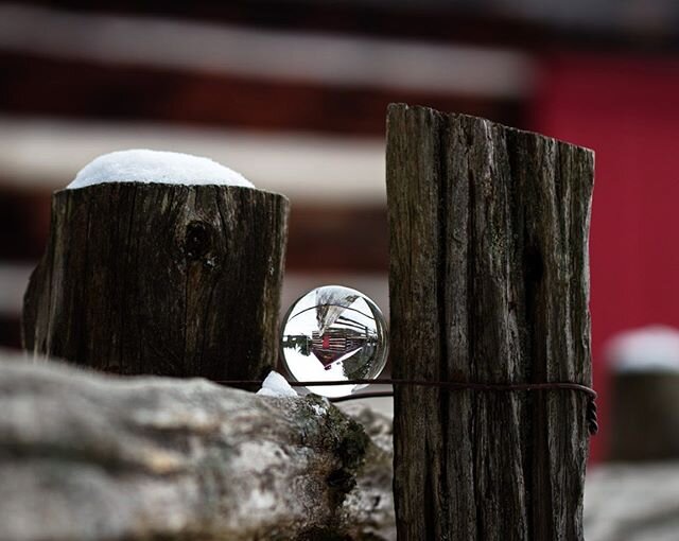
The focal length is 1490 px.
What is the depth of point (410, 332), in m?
1.06
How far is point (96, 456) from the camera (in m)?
0.78
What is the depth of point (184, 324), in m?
1.07
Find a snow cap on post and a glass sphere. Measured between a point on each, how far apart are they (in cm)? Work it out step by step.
Snow cap on post: at (156, 170), depth ≈ 108.7 cm
Glass sphere: at (334, 338), depth ≈ 108.7 cm
Offset in the image plane ≈ 17.9 cm
Depth offset = 108.7 - 108.7 = 0.0 cm
Straight-line distance = √(offset in the image plane² + depth offset²) = √(17.9² + 0.0²) = 17.9 cm
